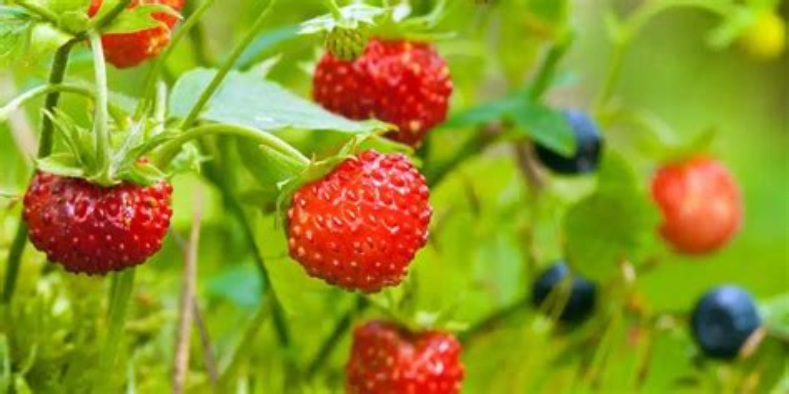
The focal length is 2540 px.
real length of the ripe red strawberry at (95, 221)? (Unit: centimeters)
1.2 centimeters or so.
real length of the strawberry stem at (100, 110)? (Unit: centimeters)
1.2 centimeters or so.
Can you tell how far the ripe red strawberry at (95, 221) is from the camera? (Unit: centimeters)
The ripe red strawberry at (95, 221) sits about 21.2 centimeters away.
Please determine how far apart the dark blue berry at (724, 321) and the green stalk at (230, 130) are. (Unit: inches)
4.2 inches or so.
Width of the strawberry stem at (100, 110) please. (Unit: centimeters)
0.1 centimeters, roughly.
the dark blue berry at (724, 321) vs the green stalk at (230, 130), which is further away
It would be the dark blue berry.
